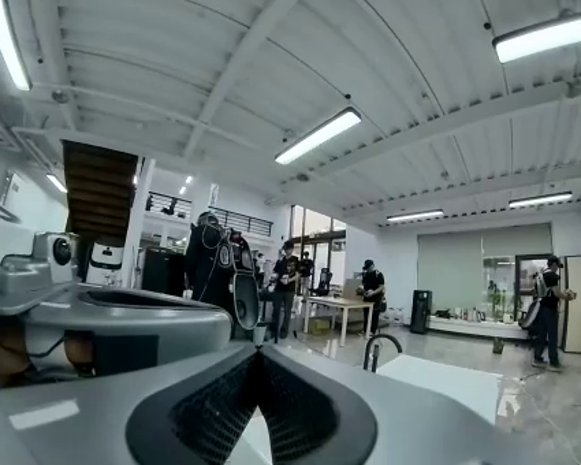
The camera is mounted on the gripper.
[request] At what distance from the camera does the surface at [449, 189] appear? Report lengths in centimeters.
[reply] 320.3
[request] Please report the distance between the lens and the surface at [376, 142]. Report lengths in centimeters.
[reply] 239.8
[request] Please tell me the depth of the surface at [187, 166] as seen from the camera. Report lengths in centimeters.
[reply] 285.1
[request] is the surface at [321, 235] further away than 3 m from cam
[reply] Yes
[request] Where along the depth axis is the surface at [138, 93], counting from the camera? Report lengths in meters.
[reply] 1.640
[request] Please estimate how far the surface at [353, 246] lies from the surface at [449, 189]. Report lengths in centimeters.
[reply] 275.9
